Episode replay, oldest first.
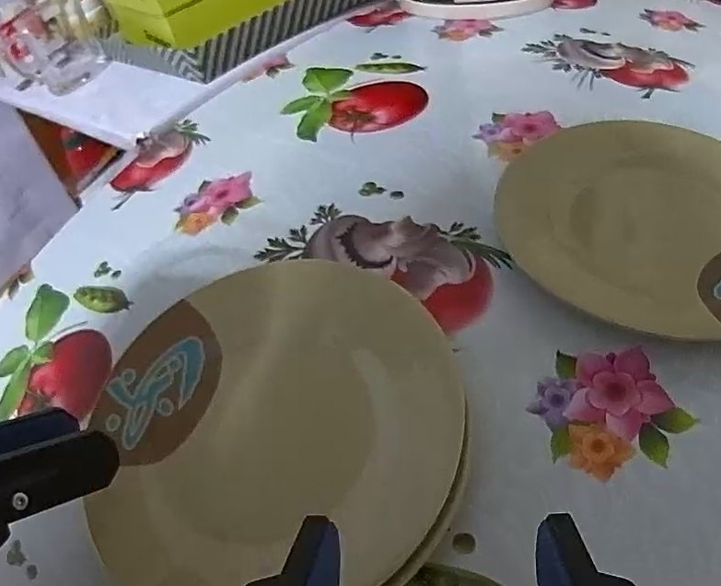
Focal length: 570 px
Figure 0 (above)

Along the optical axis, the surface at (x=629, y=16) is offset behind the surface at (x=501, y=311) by one hundred eighty-nine millimetres.
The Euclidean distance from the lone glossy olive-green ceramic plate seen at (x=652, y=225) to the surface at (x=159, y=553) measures two hundred forty-four millimetres.
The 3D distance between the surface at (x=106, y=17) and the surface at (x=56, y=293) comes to five hundred thirty-one millimetres.
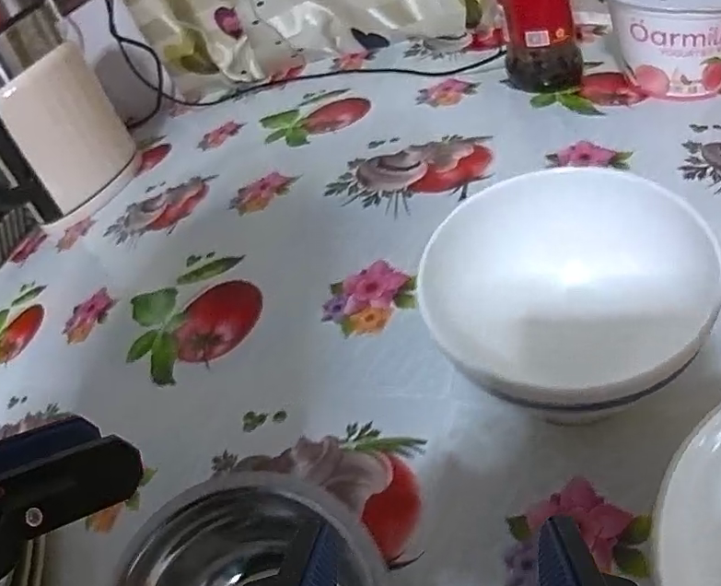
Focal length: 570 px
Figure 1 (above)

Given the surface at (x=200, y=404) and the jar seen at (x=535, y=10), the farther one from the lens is the jar seen at (x=535, y=10).
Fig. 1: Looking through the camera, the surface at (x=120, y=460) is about one hundred forty-five millimetres away.
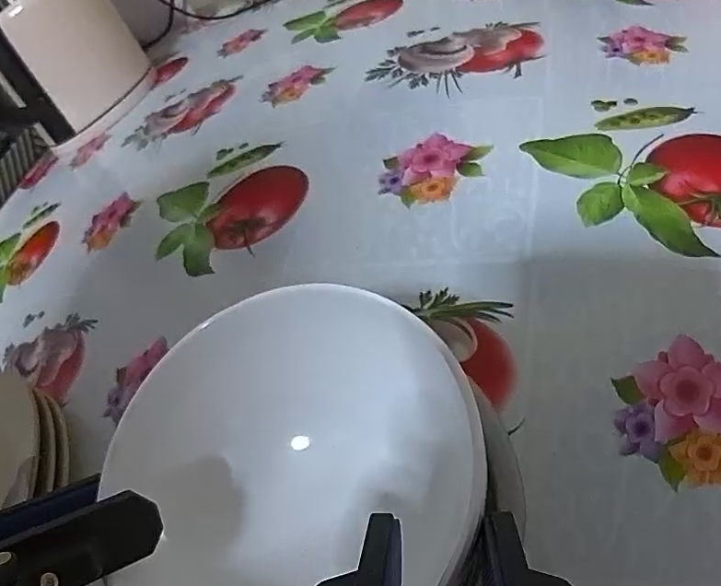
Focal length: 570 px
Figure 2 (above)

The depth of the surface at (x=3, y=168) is five hundred sixty-one millimetres.
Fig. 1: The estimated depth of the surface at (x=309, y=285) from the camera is three hundred forty-three millimetres.
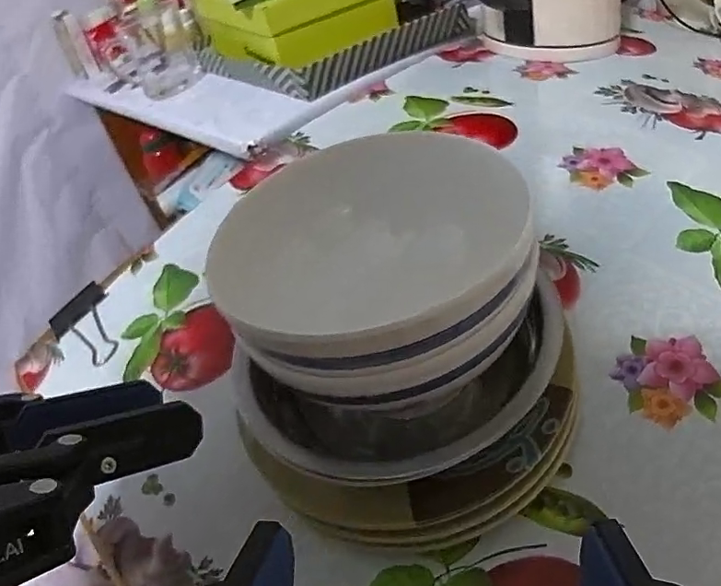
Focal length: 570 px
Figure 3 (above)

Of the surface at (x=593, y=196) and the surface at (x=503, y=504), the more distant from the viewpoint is the surface at (x=593, y=196).
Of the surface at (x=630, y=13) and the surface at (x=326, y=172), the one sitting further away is the surface at (x=630, y=13).
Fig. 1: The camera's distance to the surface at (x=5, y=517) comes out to one hundred five millimetres.
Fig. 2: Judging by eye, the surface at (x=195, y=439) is one hundred sixty-eight millimetres from the camera.
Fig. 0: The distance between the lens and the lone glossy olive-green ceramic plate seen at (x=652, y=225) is two hundred thirty-two millimetres.
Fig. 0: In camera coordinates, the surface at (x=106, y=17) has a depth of six hundred fifty-three millimetres.
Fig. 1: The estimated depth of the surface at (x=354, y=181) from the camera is four hundred eleven millimetres.
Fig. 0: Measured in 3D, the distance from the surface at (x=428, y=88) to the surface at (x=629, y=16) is two hundred twenty-one millimetres.
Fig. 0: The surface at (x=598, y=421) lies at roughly one hundred eighty-four millimetres from the camera.
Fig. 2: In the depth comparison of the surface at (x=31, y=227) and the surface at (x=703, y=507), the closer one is the surface at (x=703, y=507).
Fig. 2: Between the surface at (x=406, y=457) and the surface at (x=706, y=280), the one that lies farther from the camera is the surface at (x=706, y=280).
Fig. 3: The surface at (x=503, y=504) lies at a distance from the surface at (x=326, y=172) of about one hundred forty-one millimetres.
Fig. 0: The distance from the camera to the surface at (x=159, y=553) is one hundred seventy-four millimetres.
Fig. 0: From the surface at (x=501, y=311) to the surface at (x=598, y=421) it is sixty-two millimetres.
